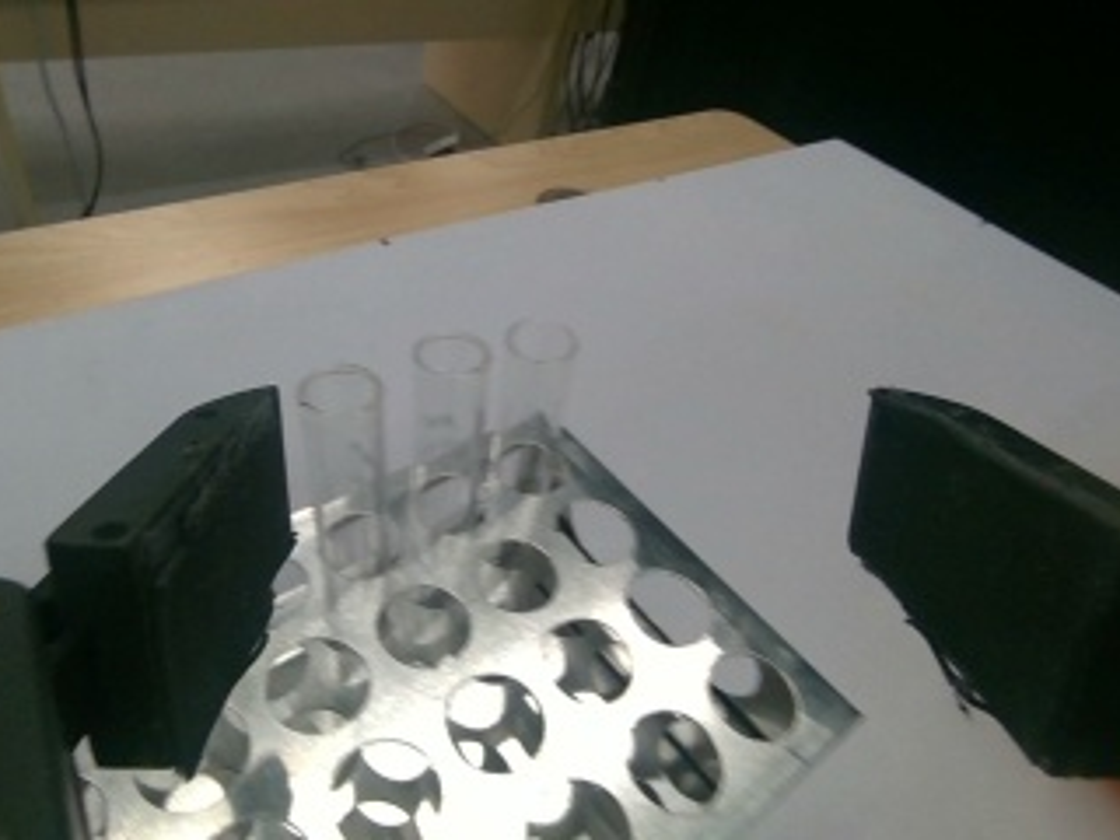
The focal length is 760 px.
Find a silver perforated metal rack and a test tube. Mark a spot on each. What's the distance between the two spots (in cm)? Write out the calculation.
Silver perforated metal rack: at (533, 687), depth ≈ 14.5 cm
Test tube: at (341, 411), depth ≈ 13.8 cm
Gap across the image ≈ 6.4 cm
Depth gap = 14.5 − 13.8 = 0.7 cm
Straight-line distance = √(gap across the image² + depth gap²) = √(6.4² + 0.7²) = 6.4 cm
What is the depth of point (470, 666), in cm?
14.6
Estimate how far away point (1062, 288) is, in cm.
46.0
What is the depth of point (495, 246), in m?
0.398
